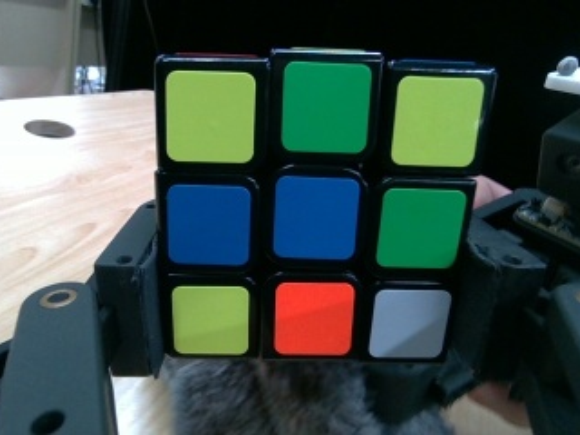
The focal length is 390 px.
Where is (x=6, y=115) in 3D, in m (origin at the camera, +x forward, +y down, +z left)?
(0.390, -0.109, 0.301)

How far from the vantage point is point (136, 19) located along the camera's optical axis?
1.279 m

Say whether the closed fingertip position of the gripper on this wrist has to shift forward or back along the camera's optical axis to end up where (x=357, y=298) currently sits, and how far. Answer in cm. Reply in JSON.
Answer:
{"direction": "back", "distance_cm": 3.4}

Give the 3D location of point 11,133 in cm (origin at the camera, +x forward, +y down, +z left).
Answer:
(36.3, -8.3, 27.4)

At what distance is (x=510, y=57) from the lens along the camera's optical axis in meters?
0.974

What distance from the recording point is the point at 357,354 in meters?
0.083

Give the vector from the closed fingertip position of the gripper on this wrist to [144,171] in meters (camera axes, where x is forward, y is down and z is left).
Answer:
(0.271, -0.054, 0.147)

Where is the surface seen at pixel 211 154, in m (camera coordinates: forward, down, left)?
(0.071, -0.011, 0.015)

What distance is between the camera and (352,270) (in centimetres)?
8.0

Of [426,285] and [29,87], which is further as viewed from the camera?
[29,87]

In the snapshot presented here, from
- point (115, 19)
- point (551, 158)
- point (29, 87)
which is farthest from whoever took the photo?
point (29, 87)

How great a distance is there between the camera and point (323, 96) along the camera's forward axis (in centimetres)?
6.9

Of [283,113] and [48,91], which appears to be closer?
[283,113]

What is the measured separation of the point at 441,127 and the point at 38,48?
1.873 m

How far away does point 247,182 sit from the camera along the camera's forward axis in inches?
2.87

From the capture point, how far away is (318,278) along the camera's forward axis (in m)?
0.078

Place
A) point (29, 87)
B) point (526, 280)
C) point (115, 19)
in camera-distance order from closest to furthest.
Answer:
point (526, 280)
point (115, 19)
point (29, 87)

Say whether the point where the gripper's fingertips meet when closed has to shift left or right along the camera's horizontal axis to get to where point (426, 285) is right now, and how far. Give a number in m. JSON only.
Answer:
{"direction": "right", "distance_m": 0.027}

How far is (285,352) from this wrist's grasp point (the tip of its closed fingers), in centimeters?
3.9

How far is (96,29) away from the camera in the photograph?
1613 mm

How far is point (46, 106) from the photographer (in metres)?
0.443

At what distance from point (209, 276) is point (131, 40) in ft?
4.849

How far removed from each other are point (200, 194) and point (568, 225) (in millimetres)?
144

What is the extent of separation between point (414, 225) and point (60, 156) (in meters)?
0.374

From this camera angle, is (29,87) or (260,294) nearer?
(260,294)

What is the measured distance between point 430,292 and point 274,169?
3.9 centimetres
